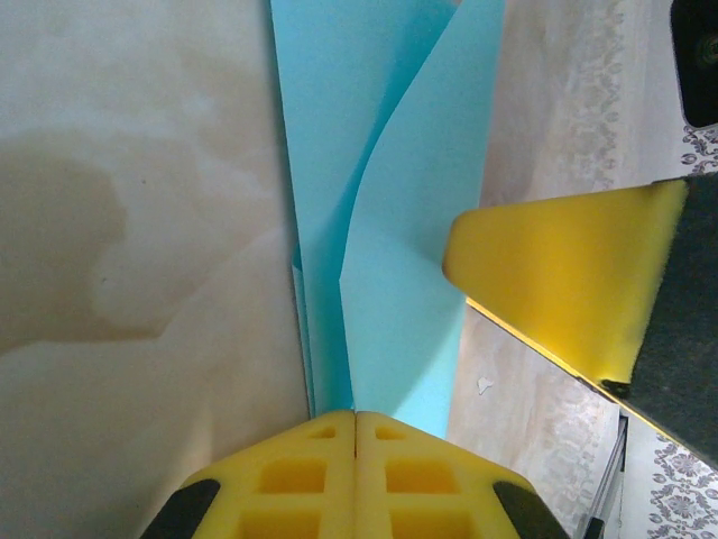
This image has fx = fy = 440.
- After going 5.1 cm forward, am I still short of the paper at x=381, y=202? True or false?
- false
